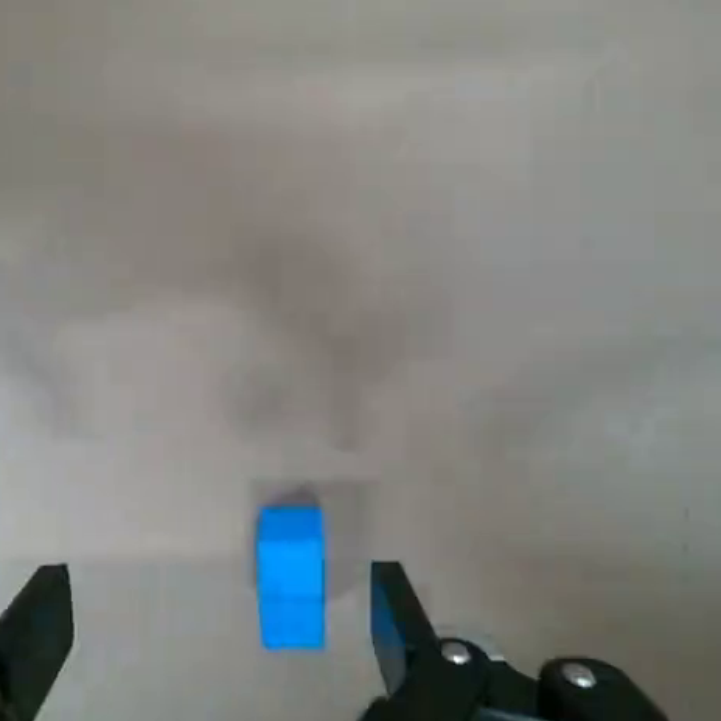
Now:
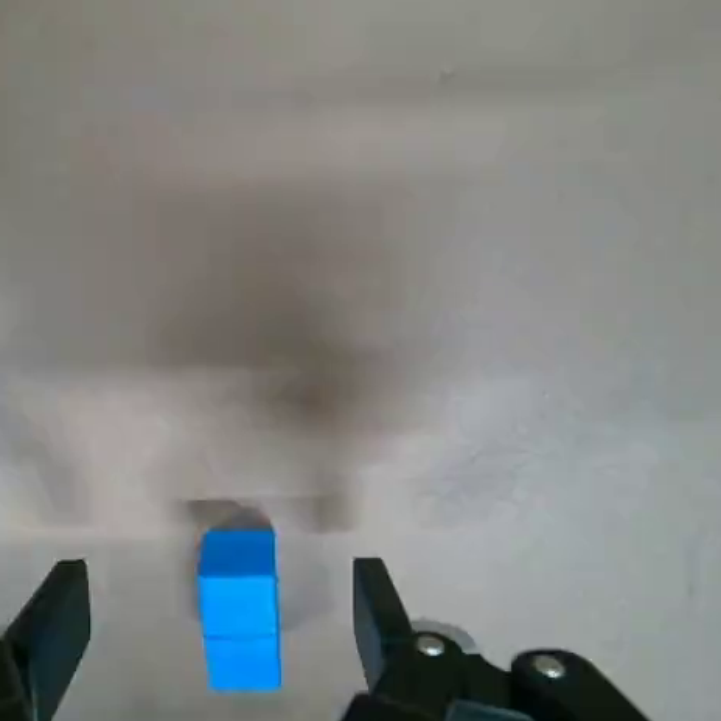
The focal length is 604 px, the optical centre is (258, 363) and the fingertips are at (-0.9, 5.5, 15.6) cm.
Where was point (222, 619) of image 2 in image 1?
[274, 586]
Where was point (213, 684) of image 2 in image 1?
[265, 643]
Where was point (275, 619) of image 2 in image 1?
[321, 587]
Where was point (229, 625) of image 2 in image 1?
[280, 591]
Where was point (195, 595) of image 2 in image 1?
[251, 565]
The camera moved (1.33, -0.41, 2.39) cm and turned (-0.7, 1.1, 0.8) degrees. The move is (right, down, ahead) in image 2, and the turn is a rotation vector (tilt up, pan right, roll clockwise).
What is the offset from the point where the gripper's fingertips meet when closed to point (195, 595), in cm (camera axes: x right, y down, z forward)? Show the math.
Same point in image 1: (251, 565)
Lens distortion: small
Without the rotation = (251, 565) rotated by (0.7, -1.1, -0.8) degrees = (242, 557)
Parallax in x = 242 - 195 = 47 px
Pixels from centre = 242 - 258 = -16 px
Depth = (focal length * move right - pixels from centre * move ahead) / parallax = (604 * 1.33 - (-16) * 2.39) / 47 = (803.32 - (-38.24)) / 47 = 841.56 / 47 = 17.9 cm
Right of the camera = (x - centre x) * depth / focal length = (195 - 258) * 17.9 / 604 = -1.9 cm
Down from the camera = (y - centre y) * depth / focal length = (595 - 363) * 17.9 / 604 = 6.9 cm
From the fingertips = (right, down, depth) - fingertips = (-1.9, 6.9, 17.9) - (-0.9, 5.5, 15.6) = (-1.0, 1.4, 2.3) cm
Is that point where the fingertips would close? no
